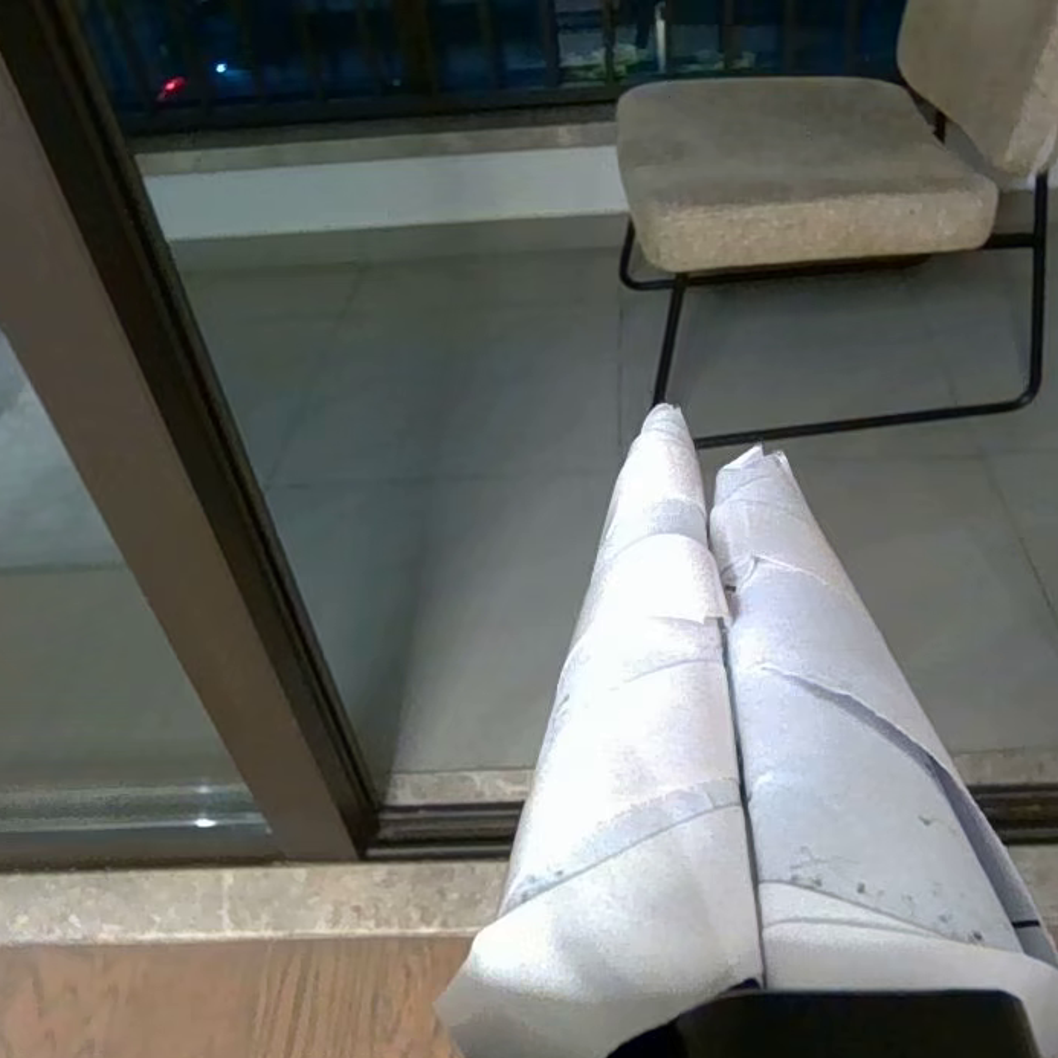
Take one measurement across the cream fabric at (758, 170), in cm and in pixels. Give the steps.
Real size ≈ 52.2 cm
Edges: (622, 181), (954, 155)
Size in the image = √((954 - 622)² + (181 - 155)²) = 333 px
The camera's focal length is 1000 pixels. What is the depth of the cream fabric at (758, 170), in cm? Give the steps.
Distance from the camera = focal length × real size / size in the image = 1000 × 52.2 / 333 = 156.8 cm
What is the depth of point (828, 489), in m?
1.586
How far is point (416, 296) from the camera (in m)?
2.081
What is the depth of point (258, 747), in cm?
97.4
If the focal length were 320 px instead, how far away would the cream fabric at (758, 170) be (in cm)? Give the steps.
Distance from the camera = focal length × real size / size in the image = 320 × 52.2 / 333 = 50.2 cm
